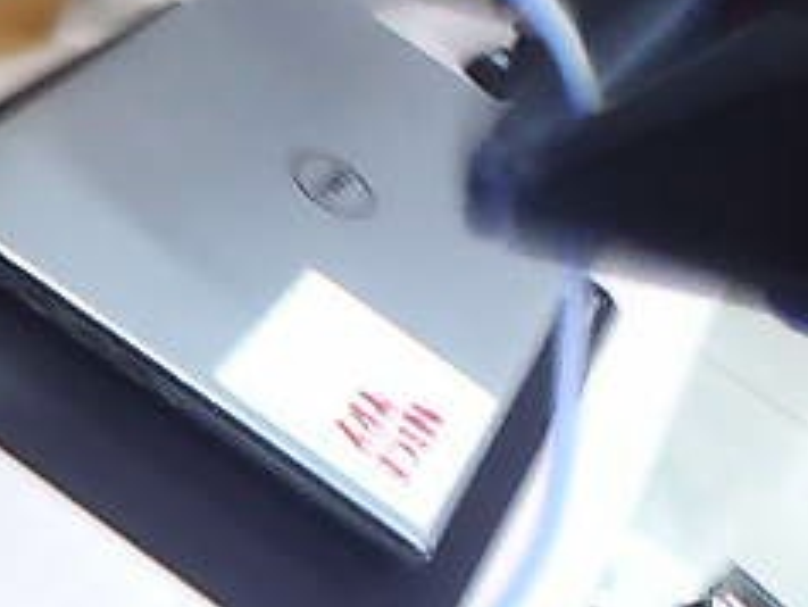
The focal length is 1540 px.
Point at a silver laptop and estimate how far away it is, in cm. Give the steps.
Pixel: (226, 199)
Edge pixels: (78, 70), (527, 375)
Apparent size = sqrt((527 - 78)**2 + (375 - 70)**2) = 543 px
True size ~ 23.0 cm
Depth = focal length * true size / apparent size = 1540 * 23.0 / 543 = 65.2 cm
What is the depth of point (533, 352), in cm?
66.1
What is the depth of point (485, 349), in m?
0.647
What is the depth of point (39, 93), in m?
0.637
